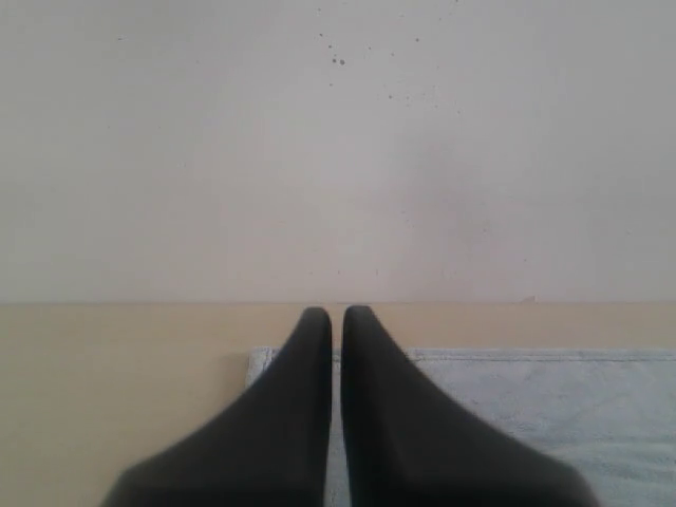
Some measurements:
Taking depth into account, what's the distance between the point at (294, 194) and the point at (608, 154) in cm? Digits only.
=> 40.8
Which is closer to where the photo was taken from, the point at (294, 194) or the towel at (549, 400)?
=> towel at (549, 400)
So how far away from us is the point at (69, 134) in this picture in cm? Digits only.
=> 61.1
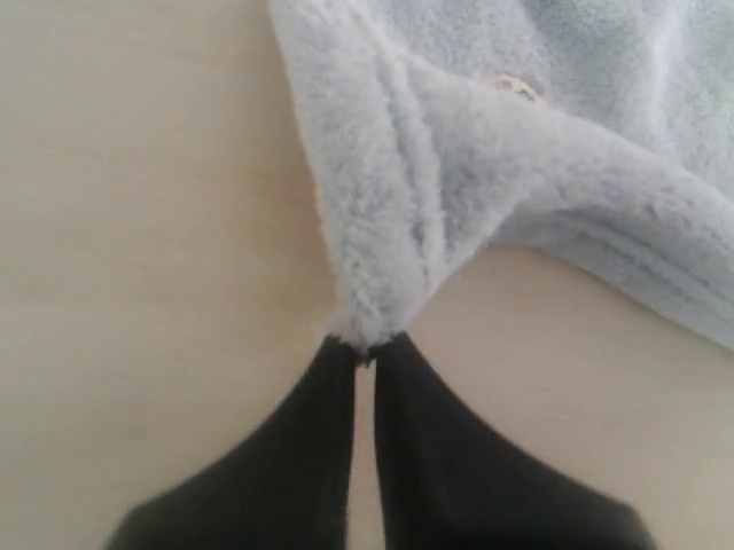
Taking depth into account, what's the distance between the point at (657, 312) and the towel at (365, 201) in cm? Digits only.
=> 10.1
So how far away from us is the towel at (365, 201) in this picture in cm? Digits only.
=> 13.8
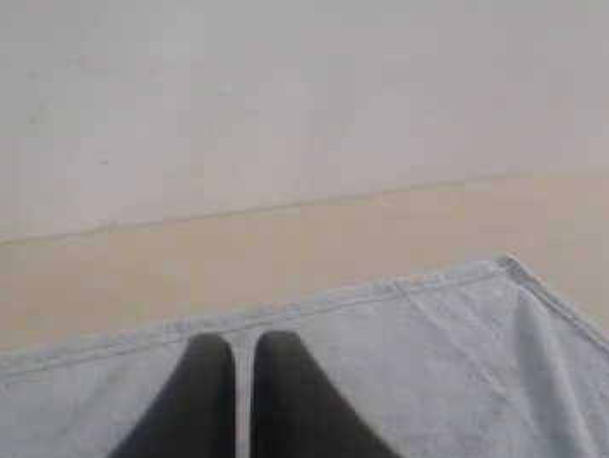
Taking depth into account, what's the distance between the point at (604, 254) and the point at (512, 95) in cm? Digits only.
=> 19.1
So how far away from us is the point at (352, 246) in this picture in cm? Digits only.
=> 78.7
